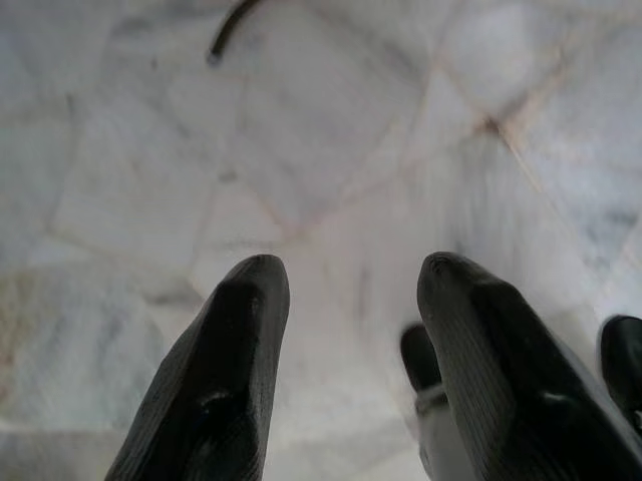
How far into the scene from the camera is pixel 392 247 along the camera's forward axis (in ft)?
2.292

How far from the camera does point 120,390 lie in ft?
2.575

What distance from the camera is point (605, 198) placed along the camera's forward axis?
0.651 meters

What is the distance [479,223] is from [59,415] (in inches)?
34.77

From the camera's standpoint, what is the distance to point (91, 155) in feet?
2.773

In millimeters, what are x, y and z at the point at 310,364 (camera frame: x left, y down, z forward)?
(22, 215, 708)

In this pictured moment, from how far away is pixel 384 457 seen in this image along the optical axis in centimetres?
67.6

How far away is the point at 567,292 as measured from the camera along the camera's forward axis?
650mm

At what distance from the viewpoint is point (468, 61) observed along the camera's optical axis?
0.705 m

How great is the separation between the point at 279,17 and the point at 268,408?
0.882 m

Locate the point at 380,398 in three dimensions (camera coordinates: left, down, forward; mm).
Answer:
(-96, 265, 683)

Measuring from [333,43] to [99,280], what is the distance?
2.150ft

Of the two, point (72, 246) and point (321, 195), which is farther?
point (72, 246)

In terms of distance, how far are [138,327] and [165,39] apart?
58.6 cm

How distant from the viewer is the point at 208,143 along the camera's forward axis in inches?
31.49

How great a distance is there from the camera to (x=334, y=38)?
776 mm

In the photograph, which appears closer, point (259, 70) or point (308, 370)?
point (308, 370)

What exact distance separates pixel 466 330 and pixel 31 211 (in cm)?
101.9

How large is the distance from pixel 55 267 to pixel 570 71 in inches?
40.83

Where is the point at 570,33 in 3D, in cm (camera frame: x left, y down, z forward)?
(-41.6, -34.9, 68.3)

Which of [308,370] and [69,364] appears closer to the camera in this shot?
[308,370]
